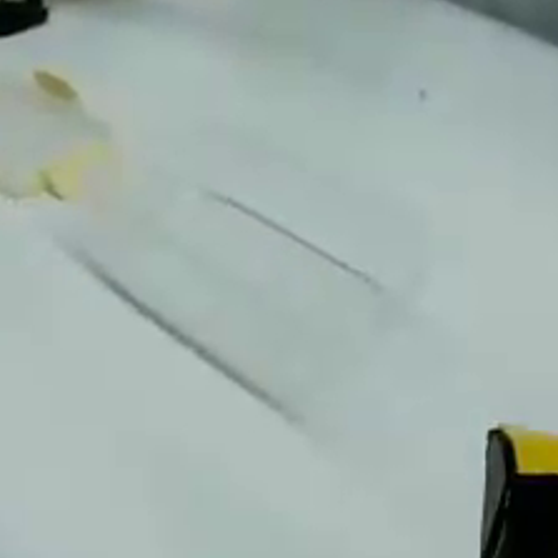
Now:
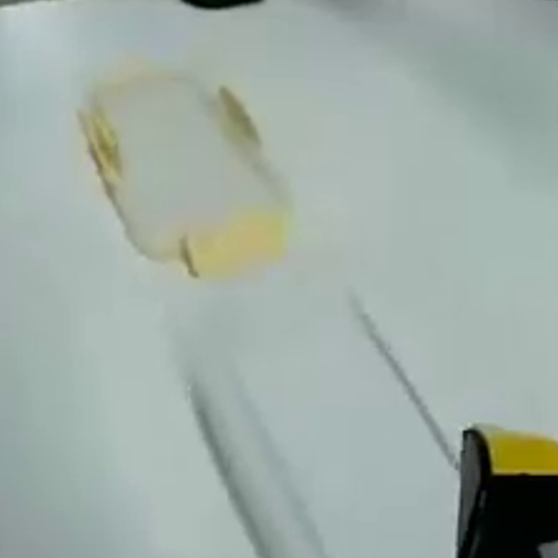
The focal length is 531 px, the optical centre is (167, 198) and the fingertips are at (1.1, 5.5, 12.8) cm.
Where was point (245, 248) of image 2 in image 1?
[94, 171]
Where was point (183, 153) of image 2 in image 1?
[19, 125]
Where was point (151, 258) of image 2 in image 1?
[19, 198]
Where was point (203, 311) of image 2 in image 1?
[77, 219]
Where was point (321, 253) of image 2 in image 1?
[156, 159]
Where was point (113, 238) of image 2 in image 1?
out of view
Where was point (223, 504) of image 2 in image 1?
[163, 340]
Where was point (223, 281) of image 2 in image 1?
[86, 196]
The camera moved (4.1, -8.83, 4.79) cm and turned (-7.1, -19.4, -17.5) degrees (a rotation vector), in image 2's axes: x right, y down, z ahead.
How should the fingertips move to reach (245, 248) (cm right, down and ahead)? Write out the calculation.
Same point in image 1: (94, 171)
Lens distortion: small
Without the rotation = (94, 171) rotated by (7.1, 19.4, 17.5) degrees = (296, 110)
Shift in y = 110 - 248 = -138 px
Pixels from centre = 110 - 198 = -88 px
Depth = (focal length * move down - pixels from centre * move ahead) / shift = (531 * (-8.83) - (-88) * 4.79) / (-138) = (-4688.73 - (-421.52)) / (-138) = -4267.21 / (-138) = 30.9 cm
Right of the camera = (x - centre x) * depth / focal length = (245 - 167) * 30.9 / 531 = 4.5 cm
Down from the camera = (y - centre y) * depth / focal length = (248 - 198) * 30.9 / 531 = 2.9 cm
From the fingertips = (right, down, depth) - fingertips = (4.5, 2.9, 30.9) - (1.1, 5.5, 12.8) = (3.4, -2.6, 18.1) cm
Between the fingers? no
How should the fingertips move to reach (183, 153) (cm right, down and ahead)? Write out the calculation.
Same point in image 1: (19, 125)
Lens distortion: small
Without the rotation = (19, 125) rotated by (7.1, 19.4, 17.5) degrees = (237, 46)
Shift in y = 46 - 153 = -107 px
Pixels from centre = 46 - 198 = -152 px
Depth = (focal length * move down - pixels from centre * move ahead) / shift = (531 * (-8.83) - (-152) * 4.79) / (-107) = (-4688.73 - (-728.08)) / (-107) = -3960.65 / (-107) = 37.0 cm
Right of the camera = (x - centre x) * depth / focal length = (183 - 167) * 37.0 / 531 = 1.1 cm
Down from the camera = (y - centre y) * depth / focal length = (153 - 198) * 37.0 / 531 = -3.1 cm
From the fingertips = (right, down, depth) - fingertips = (1.1, -3.1, 37.0) - (1.1, 5.5, 12.8) = (0.0, -8.6, 24.2) cm
Between the fingers? no
